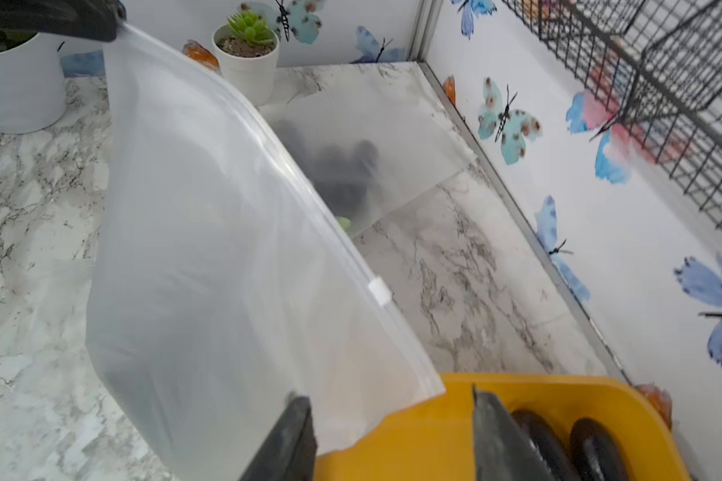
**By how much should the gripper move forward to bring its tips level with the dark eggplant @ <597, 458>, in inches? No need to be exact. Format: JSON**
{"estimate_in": 6}

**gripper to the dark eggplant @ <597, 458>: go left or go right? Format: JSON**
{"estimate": "right"}

